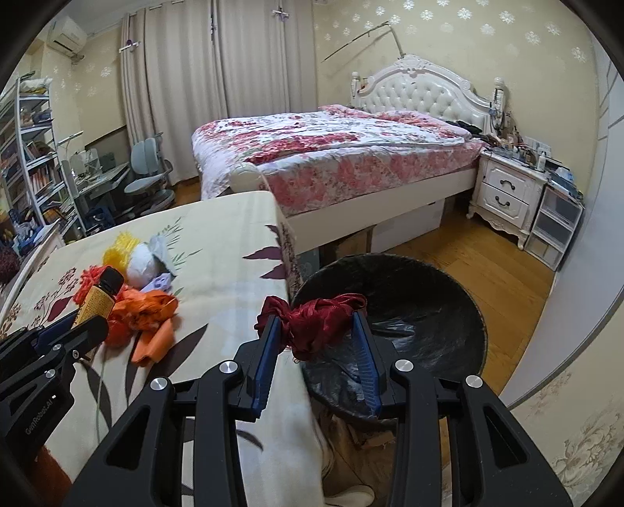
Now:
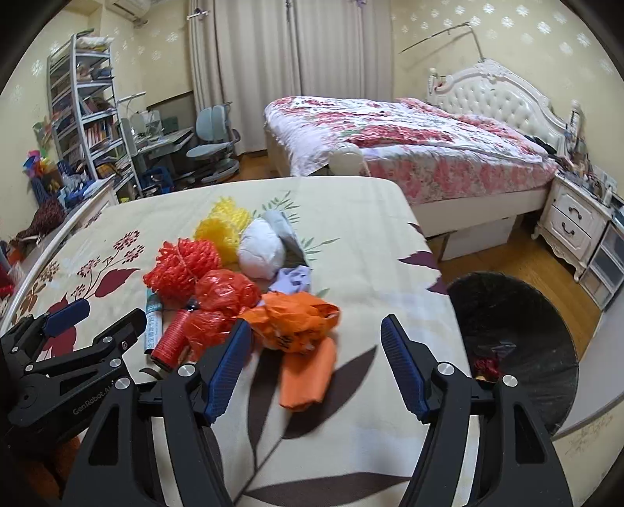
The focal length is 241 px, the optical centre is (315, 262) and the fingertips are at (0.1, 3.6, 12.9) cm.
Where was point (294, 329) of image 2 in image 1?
[137, 311]
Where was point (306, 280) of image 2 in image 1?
[164, 282]
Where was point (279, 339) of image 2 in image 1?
[131, 319]
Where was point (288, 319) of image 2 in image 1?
[133, 304]
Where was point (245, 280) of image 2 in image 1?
[125, 288]
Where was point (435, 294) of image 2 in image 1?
[267, 280]
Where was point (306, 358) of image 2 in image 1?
[153, 333]
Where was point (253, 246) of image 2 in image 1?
[134, 264]
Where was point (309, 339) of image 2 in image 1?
[153, 319]
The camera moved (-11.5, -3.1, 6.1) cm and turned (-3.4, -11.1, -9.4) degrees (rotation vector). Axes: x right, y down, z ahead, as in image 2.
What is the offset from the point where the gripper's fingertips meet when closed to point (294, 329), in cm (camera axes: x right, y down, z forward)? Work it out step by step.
Same point in image 1: (137, 311)
Lens distortion: too large to triangulate
Estimated depth ~ 13.7 cm
Right of the camera ~ -1.2 cm
Down from the camera ~ 4.0 cm
From the fingertips = (right, down, depth) - fingertips = (-1.2, 4.0, 13.7) - (0.1, 3.6, 12.9) = (-1.3, 0.4, 0.8) cm
Is that point where the fingertips would close? maybe
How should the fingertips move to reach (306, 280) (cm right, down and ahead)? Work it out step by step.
Same point in image 1: (164, 282)
Lens distortion: too large to triangulate
Estimated depth ~ 20.1 cm
Right of the camera = (x - centre x) * depth / focal length = (306 - 315) * 20.1 / 241 = -0.8 cm
Down from the camera = (y - centre y) * depth / focal length = (280 - 262) * 20.1 / 241 = 1.5 cm
From the fingertips = (right, down, depth) - fingertips = (-0.8, 1.5, 20.1) - (0.1, 3.6, 12.9) = (-0.9, -2.1, 7.2) cm
Is that point where the fingertips would close? no
